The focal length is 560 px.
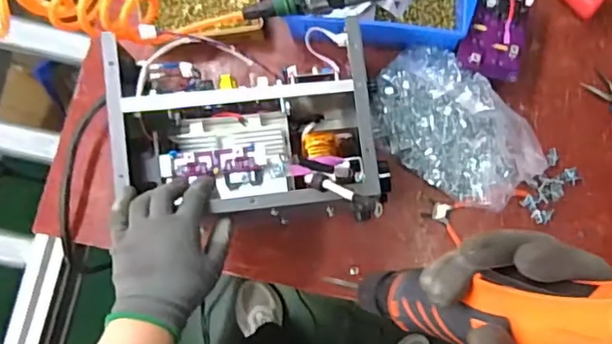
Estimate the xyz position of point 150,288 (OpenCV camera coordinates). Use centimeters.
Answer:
(-13.7, 11.0, 56.1)

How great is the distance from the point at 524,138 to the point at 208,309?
1.12 meters

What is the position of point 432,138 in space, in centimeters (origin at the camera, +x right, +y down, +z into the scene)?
(17.0, -4.5, 73.7)

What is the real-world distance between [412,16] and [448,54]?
8.3cm

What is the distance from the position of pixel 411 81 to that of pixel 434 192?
149 millimetres

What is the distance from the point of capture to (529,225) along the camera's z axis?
729mm

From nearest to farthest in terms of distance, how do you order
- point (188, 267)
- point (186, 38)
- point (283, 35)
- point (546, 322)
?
1. point (546, 322)
2. point (188, 267)
3. point (186, 38)
4. point (283, 35)

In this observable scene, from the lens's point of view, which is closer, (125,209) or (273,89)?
(125,209)

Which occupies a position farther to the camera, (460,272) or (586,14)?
(586,14)

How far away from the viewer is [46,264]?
0.85m

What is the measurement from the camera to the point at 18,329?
846 millimetres

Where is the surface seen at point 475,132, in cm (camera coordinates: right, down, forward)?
(23.6, -5.6, 75.5)

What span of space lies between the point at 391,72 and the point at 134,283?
0.41 m

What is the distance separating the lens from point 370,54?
78.3cm

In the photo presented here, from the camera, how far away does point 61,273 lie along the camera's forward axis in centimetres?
84.5

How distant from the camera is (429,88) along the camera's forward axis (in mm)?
726

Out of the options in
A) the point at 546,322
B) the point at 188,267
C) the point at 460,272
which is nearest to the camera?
the point at 546,322

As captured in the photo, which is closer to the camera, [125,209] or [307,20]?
[125,209]

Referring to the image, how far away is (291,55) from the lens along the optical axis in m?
0.82

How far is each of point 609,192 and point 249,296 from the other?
98.9cm

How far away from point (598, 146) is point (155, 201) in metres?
0.58

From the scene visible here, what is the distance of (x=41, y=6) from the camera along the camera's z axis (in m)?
0.71

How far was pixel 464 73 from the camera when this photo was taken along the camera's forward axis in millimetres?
739
